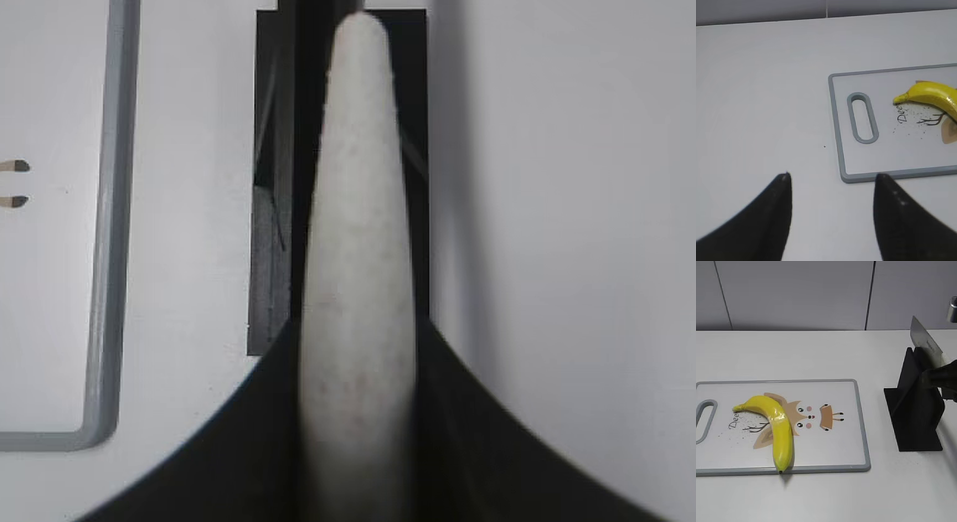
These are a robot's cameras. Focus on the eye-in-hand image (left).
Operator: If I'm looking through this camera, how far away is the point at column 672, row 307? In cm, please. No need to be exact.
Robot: 26
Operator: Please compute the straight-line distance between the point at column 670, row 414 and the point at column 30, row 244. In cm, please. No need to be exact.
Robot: 28
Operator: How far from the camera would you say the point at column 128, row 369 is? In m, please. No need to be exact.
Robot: 0.27
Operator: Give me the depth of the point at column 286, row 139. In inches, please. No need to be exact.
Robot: 6
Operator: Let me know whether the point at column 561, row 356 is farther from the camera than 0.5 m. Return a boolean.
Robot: false
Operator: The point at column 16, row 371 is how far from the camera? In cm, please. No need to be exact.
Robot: 26
